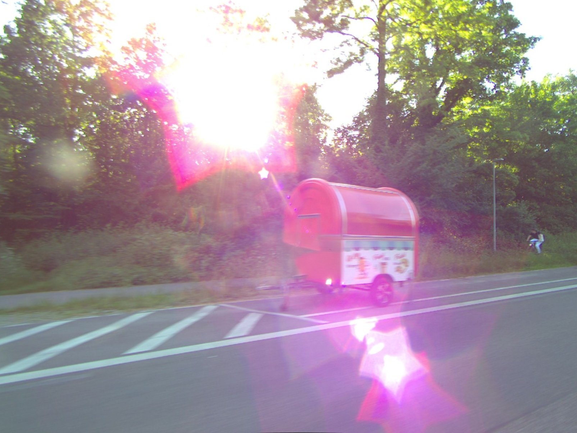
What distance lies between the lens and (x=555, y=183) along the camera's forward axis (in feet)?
89.2

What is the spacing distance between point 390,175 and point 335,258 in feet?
30.7

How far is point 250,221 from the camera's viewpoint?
1271 cm

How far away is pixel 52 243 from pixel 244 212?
977cm

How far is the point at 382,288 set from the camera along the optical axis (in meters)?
6.92

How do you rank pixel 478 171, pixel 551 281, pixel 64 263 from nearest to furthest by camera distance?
pixel 551 281 < pixel 64 263 < pixel 478 171

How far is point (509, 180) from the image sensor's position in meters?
20.7

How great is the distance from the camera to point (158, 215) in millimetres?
23941

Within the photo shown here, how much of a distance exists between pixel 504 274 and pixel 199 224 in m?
19.4

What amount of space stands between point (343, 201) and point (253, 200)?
8.14 metres

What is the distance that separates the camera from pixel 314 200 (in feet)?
22.7

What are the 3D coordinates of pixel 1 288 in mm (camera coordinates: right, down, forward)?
(-7423, 1796, 9472)

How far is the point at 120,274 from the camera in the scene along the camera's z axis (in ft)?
33.4

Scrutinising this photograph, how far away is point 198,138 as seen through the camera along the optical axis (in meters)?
28.7

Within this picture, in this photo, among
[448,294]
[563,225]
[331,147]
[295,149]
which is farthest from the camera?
[563,225]

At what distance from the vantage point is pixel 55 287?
371 inches

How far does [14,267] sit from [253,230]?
7725 millimetres

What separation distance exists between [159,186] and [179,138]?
10.5m

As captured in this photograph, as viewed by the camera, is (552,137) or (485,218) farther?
(552,137)

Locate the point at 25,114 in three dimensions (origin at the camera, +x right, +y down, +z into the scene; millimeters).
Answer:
(-16951, -6302, 23663)

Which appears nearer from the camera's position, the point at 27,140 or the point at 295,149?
the point at 295,149

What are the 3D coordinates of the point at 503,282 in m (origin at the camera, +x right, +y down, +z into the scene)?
(5.85, 1.71, 9.42)

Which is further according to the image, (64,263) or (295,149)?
(295,149)
